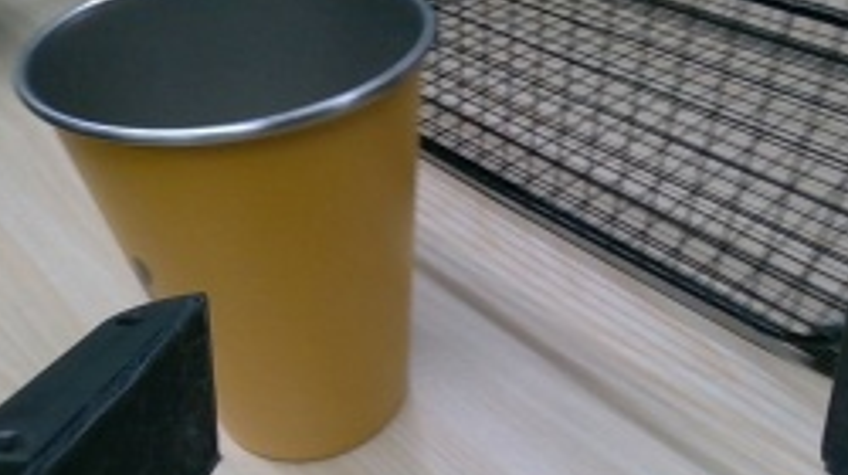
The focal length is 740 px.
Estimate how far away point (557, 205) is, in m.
0.290
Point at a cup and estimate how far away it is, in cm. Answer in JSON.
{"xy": [245, 201], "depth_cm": 13.8}
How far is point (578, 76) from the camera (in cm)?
37.1
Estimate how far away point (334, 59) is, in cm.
19.7
